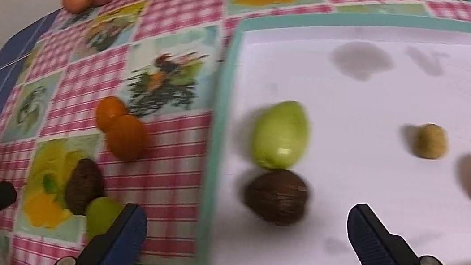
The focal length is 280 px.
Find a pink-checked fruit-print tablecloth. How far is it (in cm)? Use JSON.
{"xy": [175, 147], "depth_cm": 22.6}
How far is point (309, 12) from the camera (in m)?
0.269
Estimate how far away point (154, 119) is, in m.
0.247
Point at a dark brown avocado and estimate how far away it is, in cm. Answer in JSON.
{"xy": [83, 185], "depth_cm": 19.5}
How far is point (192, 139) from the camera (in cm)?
22.6
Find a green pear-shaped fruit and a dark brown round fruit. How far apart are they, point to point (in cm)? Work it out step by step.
Green pear-shaped fruit: pixel (280, 133), depth ~ 16.8 cm
Dark brown round fruit: pixel (277, 196), depth ~ 15.5 cm
Offset across the image ~ 3.6 cm
Depth offset = 16.8 - 15.5 = 1.3 cm
Straight-line distance = sqrt(offset across the image**2 + depth offset**2) = sqrt(3.6**2 + 1.3**2) = 3.8 cm
